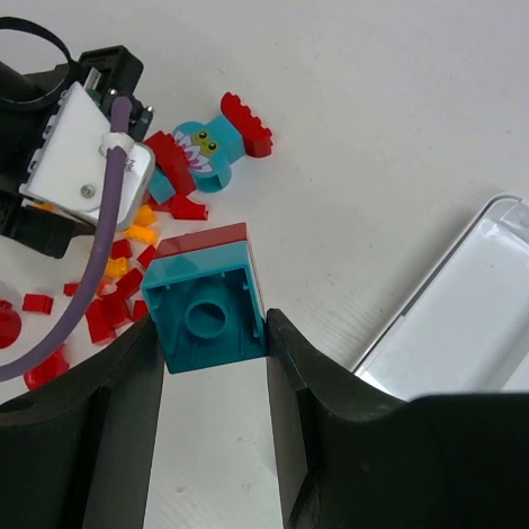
**Question:** In a photo editor, should I drag the small red lego near (35, 303) right or left to bring it horizontally closer to the square teal brick near (200, 293)?
**Answer:** right

**Question:** In 'the square teal brick near (200, 293) is ___ the camera than the small red lego near (35, 303)', which phrase, closer to or farther from, would make the sentence wrong?
**Answer:** farther from

**Question:** Would the square teal brick near (200, 293) have to shift right in the image to move horizontally toward the small red lego near (35, 303)?
**Answer:** no

**Question:** For a time-of-flight sensor at the lens, would the square teal brick near (200, 293) or the small red lego near (35, 303) return its echo earlier? Answer the square teal brick near (200, 293) or the small red lego near (35, 303).
**Answer:** the square teal brick

**Question:** If you ran np.fliplr on the photo, which side would the white tray near (495, 321) appear on, right or left?
**Answer:** left

